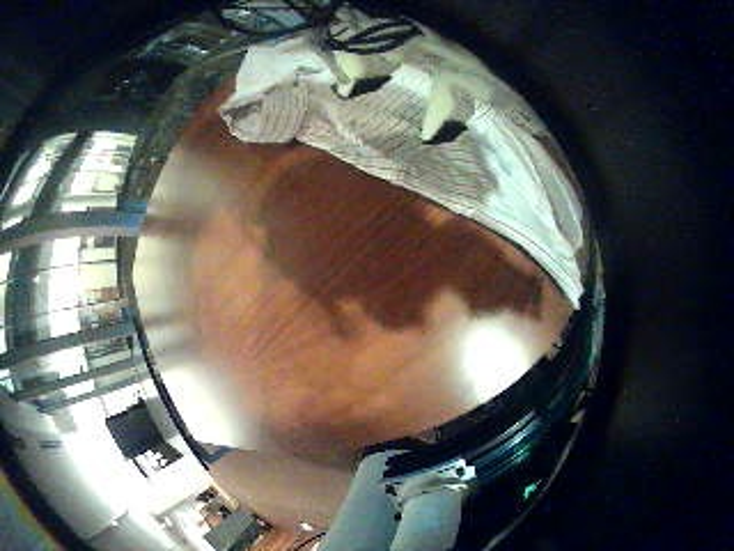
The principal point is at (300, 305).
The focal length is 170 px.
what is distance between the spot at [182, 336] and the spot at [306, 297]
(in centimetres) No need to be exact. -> roughly 25 cm
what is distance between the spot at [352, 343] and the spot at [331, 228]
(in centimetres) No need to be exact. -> roughly 8 cm
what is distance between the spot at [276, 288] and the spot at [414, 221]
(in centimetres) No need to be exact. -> roughly 11 cm
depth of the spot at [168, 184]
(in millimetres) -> roughly 248 mm
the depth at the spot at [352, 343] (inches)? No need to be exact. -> roughly 5 in
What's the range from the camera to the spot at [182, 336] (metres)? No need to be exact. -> roughly 0.26 m
